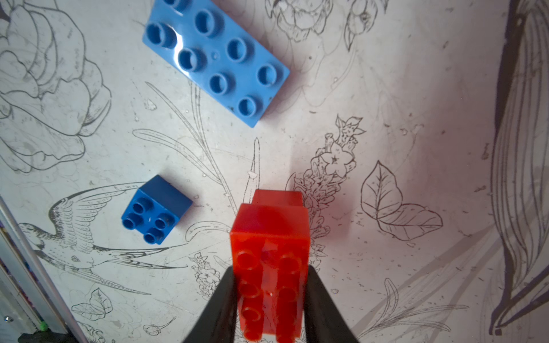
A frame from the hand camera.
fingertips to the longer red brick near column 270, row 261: 2.2 cm.
